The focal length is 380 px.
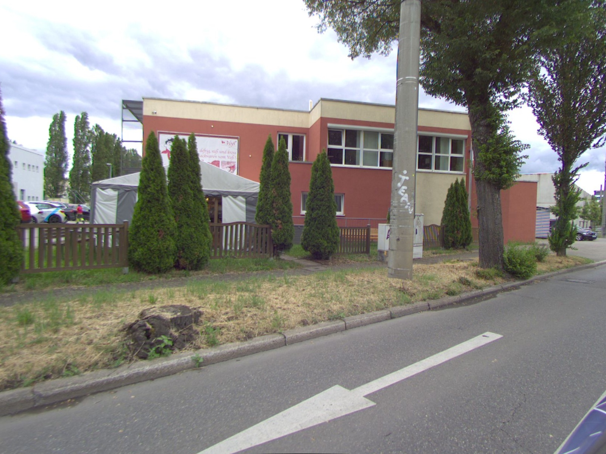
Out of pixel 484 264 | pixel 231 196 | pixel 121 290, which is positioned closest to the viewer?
pixel 121 290

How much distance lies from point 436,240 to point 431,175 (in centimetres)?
338

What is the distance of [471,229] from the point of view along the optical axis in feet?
57.0

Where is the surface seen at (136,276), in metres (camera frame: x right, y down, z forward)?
(-3.49, 1.00, 7.88)

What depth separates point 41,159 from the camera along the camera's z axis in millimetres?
65469

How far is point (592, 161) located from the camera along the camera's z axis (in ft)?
47.9

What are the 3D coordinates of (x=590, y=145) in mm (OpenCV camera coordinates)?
(10841, -2968, 14135)

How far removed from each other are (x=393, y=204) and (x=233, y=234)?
6.00m

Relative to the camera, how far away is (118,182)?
11600 millimetres

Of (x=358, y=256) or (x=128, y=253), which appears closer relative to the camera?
(x=128, y=253)

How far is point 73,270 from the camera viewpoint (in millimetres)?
7499

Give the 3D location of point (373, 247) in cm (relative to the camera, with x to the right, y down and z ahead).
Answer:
(293, 84, 1562)

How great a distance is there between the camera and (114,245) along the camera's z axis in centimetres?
797

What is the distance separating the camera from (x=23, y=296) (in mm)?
6290

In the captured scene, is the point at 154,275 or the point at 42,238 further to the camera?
the point at 42,238

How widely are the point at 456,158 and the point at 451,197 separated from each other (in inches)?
208

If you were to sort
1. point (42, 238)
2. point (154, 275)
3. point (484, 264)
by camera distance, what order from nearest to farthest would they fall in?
1. point (154, 275)
2. point (42, 238)
3. point (484, 264)

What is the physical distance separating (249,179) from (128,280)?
5.67 m

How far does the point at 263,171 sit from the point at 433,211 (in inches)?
483

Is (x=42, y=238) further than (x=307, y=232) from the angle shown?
No

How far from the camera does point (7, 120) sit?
7018 millimetres

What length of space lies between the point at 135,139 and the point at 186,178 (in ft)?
39.5

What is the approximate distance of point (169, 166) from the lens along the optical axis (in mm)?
8908
